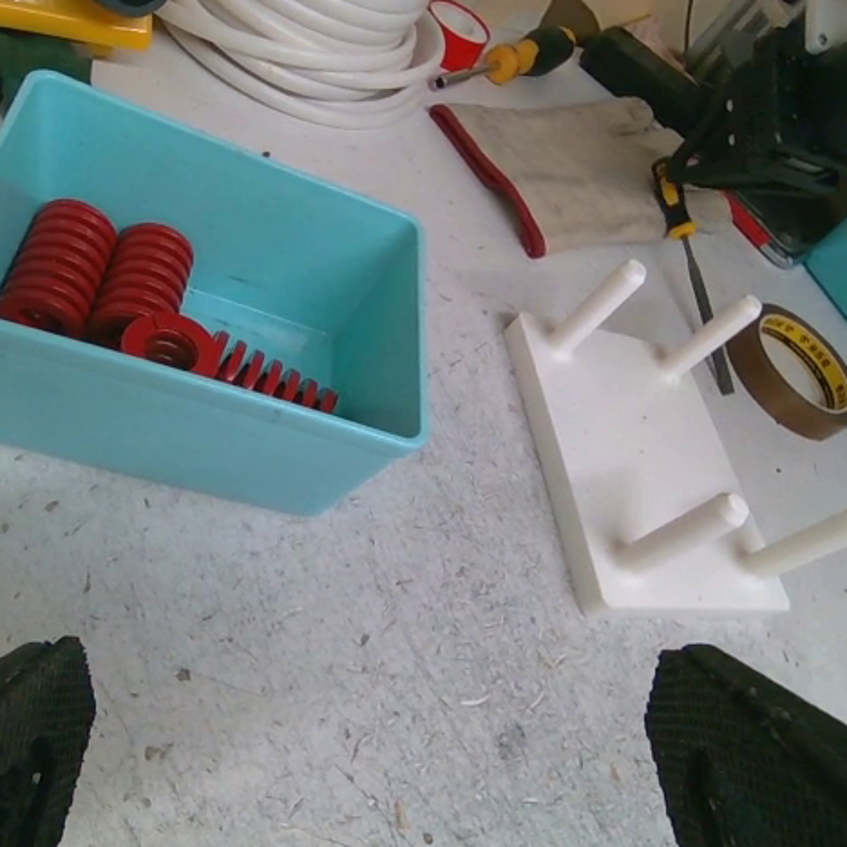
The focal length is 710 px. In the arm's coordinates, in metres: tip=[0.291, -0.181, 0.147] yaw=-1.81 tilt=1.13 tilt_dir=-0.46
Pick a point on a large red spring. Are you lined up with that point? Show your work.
Large red spring: at (49, 288)
Going straight down, the gripper lands at: (175, 824)
Gap right in the picture ~ -0.075 m
Gap up in the picture ~ 0.145 m
Picture right, in the arm's axes = (cos(yaw), sin(yaw)) = (cos(-1.81), sin(-1.81)) = (-0.237, -0.972)
Picture up, in the arm's axes = (-sin(yaw), cos(yaw)) = (0.972, -0.237)
Move = gap right * picture right + gap up * picture up = -0.075 * (-0.237, -0.972) + 0.145 * (0.972, -0.237) = (0.159, 0.039) m
Target = tip + move = (0.291, -0.181) + (0.159, 0.039) = (0.450, -0.142) m
Distance to move = sqrt(0.159**2 + 0.039**2) = 0.164 m
Lined up (within 0.02 m)? 0.164 >= 0.02, so no
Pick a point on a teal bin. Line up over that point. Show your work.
Teal bin: at (308, 270)
Going straight down, the gripper lands at: (175, 824)
Gap right in the picture ~ 0.012 m
Gap up in the picture ~ 0.195 m
Picture right, in the arm's axes = (cos(yaw), sin(yaw)) = (cos(-1.81), sin(-1.81)) = (-0.237, -0.972)
Picture up, in the arm's axes = (-sin(yaw), cos(yaw)) = (0.972, -0.237)
Move = gap right * picture right + gap up * picture up = 0.012 * (-0.237, -0.972) + 0.195 * (0.972, -0.237) = (0.187, -0.058) m
Target = tip + move = (0.291, -0.181) + (0.187, -0.058) = (0.478, -0.239) m
Distance to move = sqrt(0.187**2 + (-0.058)**2) = 0.196 m
Lined up before the move (within 0.02 m)? 0.196 >= 0.02, so no
